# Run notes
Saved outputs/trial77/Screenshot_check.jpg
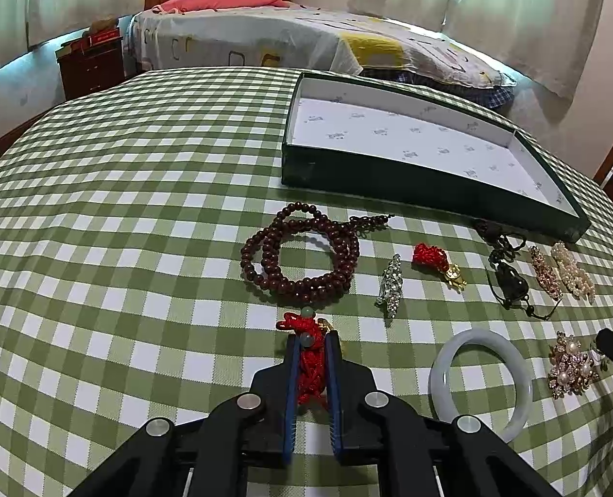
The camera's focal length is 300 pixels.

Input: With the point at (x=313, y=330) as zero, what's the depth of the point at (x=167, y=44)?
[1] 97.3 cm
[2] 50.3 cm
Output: 1
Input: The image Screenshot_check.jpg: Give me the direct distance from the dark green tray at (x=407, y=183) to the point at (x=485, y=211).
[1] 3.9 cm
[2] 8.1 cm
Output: 2
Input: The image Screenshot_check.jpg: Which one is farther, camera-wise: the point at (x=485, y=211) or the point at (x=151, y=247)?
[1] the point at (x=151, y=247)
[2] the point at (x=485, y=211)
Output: 2
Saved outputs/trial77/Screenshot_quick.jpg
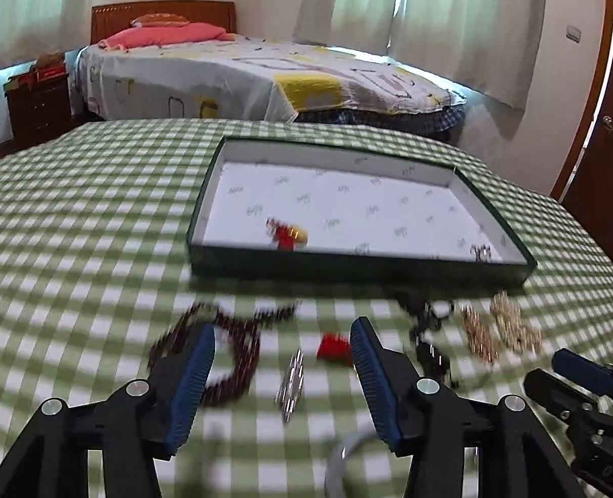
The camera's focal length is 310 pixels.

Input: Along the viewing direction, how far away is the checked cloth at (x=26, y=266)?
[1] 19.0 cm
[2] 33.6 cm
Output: 1
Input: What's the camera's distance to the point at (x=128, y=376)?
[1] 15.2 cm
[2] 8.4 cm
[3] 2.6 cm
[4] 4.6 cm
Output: 1
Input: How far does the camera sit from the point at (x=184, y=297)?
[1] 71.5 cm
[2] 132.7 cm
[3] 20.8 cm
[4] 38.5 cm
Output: 3
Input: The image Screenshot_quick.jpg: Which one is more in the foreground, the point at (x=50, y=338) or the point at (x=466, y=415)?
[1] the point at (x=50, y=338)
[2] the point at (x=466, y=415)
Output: 2
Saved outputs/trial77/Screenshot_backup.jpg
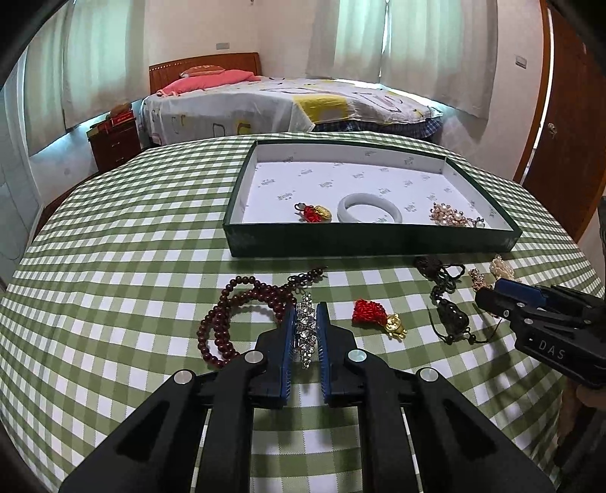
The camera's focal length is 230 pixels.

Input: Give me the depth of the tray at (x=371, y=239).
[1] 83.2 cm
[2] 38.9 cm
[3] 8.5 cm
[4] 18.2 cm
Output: 4
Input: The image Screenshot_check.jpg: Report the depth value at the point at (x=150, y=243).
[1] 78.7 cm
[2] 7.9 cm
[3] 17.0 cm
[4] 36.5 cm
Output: 3
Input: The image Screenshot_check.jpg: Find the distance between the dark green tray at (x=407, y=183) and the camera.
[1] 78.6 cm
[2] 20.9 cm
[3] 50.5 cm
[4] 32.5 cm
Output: 2
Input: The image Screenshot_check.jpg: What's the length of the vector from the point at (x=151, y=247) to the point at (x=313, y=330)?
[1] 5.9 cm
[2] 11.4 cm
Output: 2
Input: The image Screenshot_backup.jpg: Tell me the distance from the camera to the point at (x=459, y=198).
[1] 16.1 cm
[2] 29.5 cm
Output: 2
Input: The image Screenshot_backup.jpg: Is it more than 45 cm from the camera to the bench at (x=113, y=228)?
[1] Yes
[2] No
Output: 2
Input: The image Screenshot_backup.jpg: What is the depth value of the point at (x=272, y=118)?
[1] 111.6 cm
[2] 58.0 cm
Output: 2
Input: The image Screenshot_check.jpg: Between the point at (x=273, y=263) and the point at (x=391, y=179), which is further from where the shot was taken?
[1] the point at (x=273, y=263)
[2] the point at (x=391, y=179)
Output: 2
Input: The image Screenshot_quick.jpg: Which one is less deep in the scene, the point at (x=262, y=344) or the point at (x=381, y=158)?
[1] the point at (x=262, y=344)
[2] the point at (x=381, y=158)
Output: 1
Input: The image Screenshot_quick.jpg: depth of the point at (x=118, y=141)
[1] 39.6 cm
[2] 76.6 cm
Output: 1
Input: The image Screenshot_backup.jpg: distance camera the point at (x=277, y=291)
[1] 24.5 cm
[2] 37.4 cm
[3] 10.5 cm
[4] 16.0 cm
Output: 4
